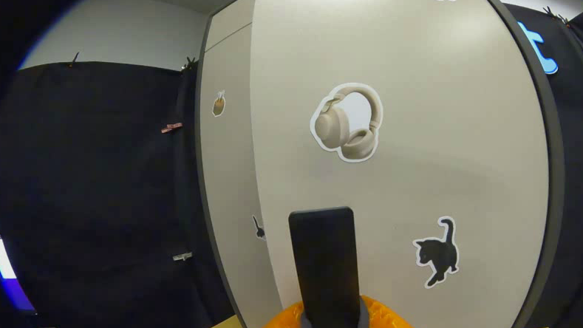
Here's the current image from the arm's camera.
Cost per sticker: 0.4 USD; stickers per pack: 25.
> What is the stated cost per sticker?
0.4 USD
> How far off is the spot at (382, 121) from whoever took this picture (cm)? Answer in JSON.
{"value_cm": 12.6}
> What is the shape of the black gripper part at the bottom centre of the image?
Roughly rectangular
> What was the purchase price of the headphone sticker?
The price of the sticker cannot be determined from the photo.
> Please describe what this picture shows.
A black, flat-ended gripper part with orange material at its base is held in front of a pale panel bearing several cut-out pictures, with black fabric hanging to the left.
